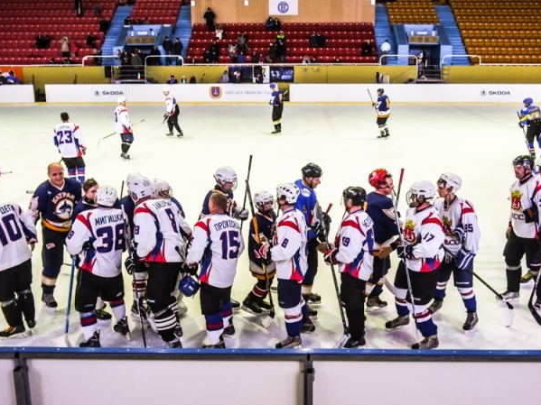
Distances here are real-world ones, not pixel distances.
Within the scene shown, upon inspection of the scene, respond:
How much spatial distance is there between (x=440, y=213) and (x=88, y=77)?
2125 cm

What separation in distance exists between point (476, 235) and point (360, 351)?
7.89 feet

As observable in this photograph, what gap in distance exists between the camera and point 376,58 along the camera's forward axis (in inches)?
1004

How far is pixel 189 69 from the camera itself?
24.4 meters

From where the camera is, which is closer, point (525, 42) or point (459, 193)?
point (459, 193)

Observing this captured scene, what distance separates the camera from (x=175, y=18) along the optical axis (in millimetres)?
28276

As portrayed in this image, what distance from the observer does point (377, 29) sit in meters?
27.7

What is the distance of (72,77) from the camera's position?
24408 millimetres

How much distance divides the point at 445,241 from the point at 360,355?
2.39m

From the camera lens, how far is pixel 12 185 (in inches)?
446

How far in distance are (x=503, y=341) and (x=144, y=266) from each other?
3.34 metres

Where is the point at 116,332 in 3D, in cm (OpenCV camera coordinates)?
(-142, 121, 577)

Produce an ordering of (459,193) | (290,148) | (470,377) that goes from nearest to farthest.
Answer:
(470,377) < (459,193) < (290,148)

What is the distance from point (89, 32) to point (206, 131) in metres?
13.8

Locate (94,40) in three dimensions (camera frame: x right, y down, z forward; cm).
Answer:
(-750, -693, 2651)

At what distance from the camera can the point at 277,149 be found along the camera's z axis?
1399 centimetres

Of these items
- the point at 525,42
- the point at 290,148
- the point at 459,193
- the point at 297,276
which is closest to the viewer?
the point at 297,276

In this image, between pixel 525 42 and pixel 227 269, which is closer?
pixel 227 269

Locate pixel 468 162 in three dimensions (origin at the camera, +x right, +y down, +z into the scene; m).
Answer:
(4.09, -0.82, 12.59)

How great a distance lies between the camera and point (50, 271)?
20.7 feet

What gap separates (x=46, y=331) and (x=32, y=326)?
5.2 inches

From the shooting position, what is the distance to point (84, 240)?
514 centimetres

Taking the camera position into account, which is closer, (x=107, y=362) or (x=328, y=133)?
(x=107, y=362)
